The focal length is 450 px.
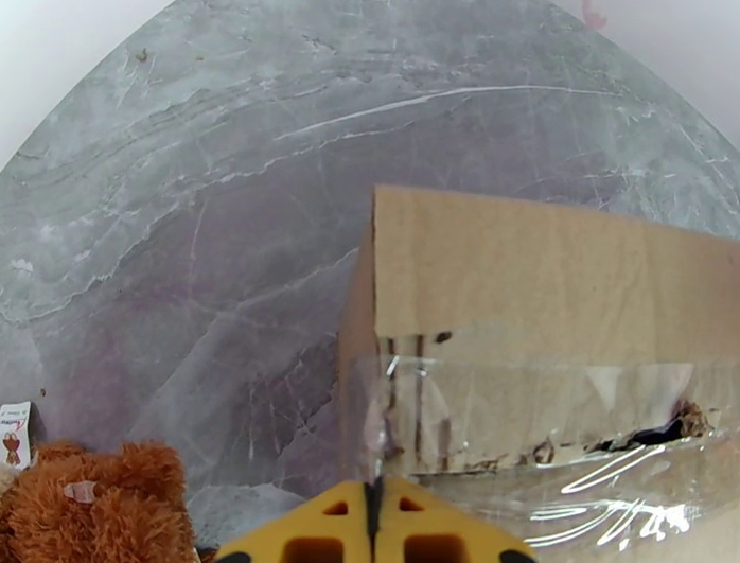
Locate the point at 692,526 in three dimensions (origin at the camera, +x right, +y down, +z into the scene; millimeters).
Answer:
(111, 85, 101)

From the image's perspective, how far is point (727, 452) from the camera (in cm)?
10.5

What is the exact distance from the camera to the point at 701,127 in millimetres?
379

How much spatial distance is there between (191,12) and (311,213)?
0.821 feet

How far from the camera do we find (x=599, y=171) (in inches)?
12.73

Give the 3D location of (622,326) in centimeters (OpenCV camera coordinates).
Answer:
(6.8, 1.2, 10.6)

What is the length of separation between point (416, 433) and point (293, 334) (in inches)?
6.73

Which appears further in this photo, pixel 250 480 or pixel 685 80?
pixel 685 80

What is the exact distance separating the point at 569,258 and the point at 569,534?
0.08m

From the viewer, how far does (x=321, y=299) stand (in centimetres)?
26.3

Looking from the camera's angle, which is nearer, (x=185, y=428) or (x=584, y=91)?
(x=185, y=428)

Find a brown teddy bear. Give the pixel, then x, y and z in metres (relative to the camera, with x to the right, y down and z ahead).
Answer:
(80, 506), at (-0.121, 0.093, 0.134)

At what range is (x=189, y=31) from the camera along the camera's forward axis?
0.32 metres

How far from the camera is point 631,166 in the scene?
332 mm

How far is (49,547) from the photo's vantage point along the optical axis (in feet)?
0.38

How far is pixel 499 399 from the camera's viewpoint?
96mm

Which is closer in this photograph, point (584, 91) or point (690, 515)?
point (690, 515)

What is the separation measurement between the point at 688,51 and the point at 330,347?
0.55 m
